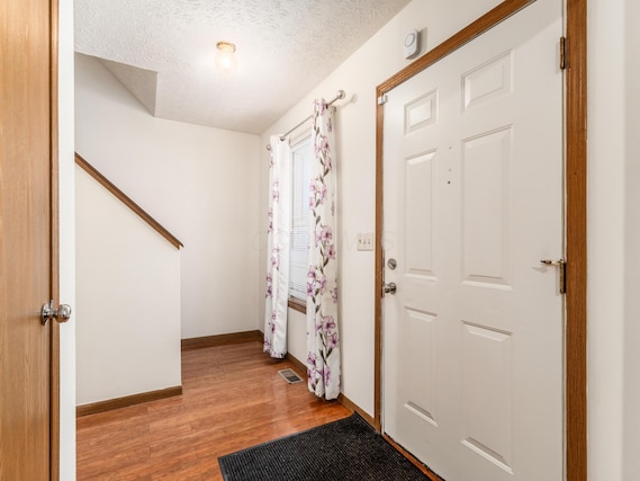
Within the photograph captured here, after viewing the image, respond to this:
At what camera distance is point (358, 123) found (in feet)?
6.87

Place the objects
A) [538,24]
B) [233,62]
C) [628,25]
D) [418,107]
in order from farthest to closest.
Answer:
[233,62]
[418,107]
[538,24]
[628,25]

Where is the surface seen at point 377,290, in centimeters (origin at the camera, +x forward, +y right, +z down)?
(189, 34, 29)

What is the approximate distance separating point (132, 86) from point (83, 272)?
76.3 inches

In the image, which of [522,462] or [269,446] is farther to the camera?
[269,446]

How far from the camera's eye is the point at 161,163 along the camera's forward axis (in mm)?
3410

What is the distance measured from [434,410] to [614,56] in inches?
59.7

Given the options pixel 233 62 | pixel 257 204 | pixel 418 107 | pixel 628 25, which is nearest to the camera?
pixel 628 25

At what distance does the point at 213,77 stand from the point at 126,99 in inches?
54.1

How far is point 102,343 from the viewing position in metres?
2.18

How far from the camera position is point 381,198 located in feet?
6.16

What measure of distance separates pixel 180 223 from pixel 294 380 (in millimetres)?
2023

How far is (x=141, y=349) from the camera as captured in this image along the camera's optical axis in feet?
7.55

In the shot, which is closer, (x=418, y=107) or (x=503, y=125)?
(x=503, y=125)

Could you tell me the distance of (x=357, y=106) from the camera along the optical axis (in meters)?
2.11

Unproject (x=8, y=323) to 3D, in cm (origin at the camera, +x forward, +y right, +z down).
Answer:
(70, -67, 18)

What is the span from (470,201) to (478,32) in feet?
2.26

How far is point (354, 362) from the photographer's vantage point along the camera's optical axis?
2127mm

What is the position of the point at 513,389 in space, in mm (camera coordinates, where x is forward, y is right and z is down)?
(1220, 731, 561)

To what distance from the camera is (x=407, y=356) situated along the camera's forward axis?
170cm

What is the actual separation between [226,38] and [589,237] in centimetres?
211

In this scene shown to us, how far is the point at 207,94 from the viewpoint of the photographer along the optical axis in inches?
109

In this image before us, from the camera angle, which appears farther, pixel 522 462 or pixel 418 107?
pixel 418 107
